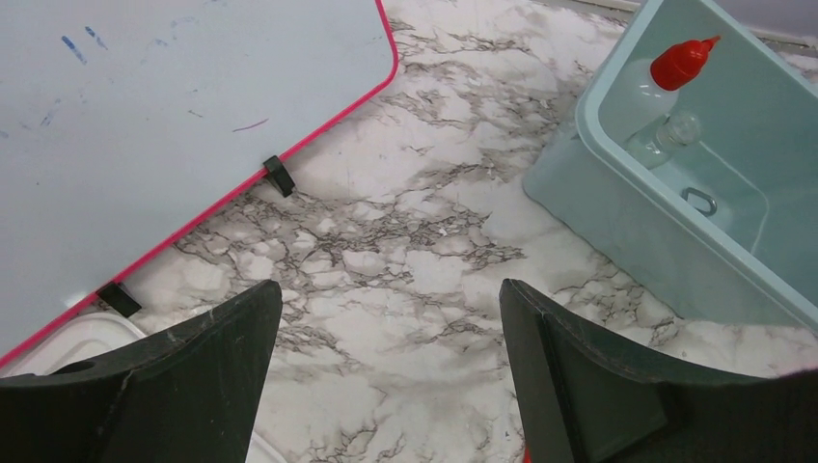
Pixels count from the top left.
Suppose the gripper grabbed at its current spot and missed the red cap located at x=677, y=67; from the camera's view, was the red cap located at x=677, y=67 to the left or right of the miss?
right
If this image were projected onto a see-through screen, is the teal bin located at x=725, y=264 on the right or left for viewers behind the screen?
left
